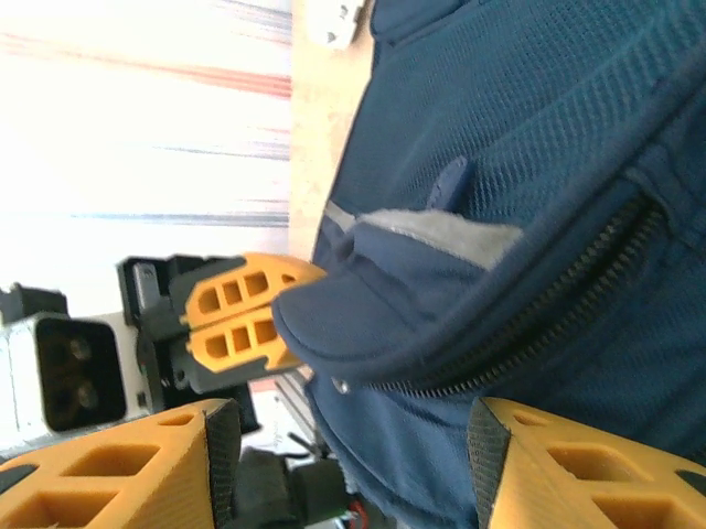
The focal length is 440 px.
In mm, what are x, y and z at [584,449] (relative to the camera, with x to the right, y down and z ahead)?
(38, 31, 71)

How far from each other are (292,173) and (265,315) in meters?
0.520

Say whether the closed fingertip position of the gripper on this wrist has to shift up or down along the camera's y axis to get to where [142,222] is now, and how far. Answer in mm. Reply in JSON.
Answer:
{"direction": "up", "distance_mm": 95}

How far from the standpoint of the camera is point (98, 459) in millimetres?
70

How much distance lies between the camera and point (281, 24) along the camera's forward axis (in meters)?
0.709

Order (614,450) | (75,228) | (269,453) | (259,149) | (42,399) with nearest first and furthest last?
(614,450) < (42,399) < (269,453) < (75,228) < (259,149)

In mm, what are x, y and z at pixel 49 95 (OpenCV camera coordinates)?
(-414, -229, 592)

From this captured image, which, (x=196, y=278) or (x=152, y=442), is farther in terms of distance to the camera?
(x=196, y=278)

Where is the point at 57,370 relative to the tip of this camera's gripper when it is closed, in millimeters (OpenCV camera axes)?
(-103, 4, 56)

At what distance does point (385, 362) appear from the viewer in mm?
98

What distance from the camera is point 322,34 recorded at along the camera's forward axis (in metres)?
0.449

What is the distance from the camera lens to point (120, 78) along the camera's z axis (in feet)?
2.053

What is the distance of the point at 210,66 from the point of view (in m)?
0.675

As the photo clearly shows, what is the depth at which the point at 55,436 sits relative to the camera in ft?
0.460

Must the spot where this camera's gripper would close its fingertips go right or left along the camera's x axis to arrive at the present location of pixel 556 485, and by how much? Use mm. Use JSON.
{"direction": "right", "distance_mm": 28}

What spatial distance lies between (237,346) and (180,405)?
0.131ft

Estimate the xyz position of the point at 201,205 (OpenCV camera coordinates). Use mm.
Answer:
(-240, -91, 697)

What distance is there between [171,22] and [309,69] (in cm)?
23.1

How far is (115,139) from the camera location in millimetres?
633

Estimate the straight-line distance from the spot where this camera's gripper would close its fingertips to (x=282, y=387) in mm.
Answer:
695

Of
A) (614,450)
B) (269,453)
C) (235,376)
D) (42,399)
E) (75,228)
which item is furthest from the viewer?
(75,228)

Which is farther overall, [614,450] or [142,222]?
[142,222]

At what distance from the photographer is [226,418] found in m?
0.087

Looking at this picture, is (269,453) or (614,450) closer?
(614,450)

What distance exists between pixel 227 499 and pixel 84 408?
0.099m

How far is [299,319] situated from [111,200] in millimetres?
613

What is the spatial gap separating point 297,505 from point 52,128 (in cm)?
58.6
